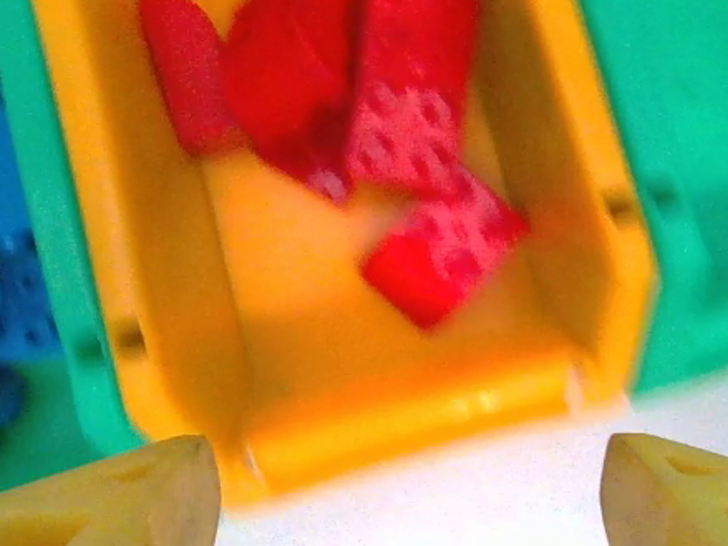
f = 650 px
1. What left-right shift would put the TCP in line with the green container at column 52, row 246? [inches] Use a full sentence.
With respect to the gripper tips, the lateral displacement of the green container at column 52, row 246 is 3.1in left.
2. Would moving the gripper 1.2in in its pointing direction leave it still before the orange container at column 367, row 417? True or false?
True
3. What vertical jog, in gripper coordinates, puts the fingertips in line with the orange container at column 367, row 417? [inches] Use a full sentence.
In the gripper frame, the vertical correction needed to align with the orange container at column 367, row 417 is 1.9in down.
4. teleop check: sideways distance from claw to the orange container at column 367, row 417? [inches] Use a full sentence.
The TCP must translate sideways to align with the orange container at column 367, row 417, by 0.4in left.
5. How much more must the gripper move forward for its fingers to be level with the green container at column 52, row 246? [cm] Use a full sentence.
The gripper's remaining advance to be level with the green container at column 52, row 246 is 5.7cm.
